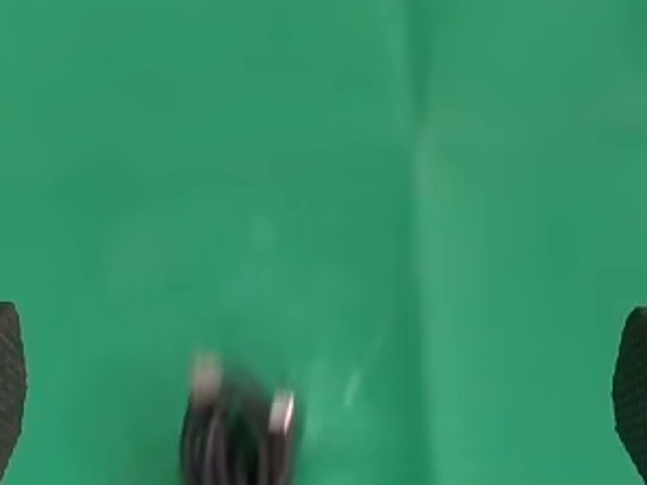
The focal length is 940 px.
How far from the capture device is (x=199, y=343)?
0.367 metres

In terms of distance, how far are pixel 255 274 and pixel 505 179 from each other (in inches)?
4.08

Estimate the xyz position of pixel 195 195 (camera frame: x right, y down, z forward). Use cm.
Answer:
(-5.2, -1.9, 37.5)

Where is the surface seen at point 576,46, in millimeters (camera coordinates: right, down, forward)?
(98, -76, 373)

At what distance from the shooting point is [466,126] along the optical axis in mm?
372

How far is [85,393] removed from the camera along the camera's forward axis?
367 millimetres

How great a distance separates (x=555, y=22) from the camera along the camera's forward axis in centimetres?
37.5

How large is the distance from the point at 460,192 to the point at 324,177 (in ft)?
0.174

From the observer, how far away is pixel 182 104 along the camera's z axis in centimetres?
38.0

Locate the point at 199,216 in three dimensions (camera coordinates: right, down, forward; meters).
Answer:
(-0.050, -0.010, 0.373)

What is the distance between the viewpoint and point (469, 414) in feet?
1.174

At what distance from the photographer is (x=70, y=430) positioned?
365 mm

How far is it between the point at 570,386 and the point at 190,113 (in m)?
0.182

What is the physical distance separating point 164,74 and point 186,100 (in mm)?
14

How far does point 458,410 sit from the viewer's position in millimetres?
358

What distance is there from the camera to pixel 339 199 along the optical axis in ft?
1.217

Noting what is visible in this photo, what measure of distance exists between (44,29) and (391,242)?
169mm

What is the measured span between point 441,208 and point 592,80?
0.076 m
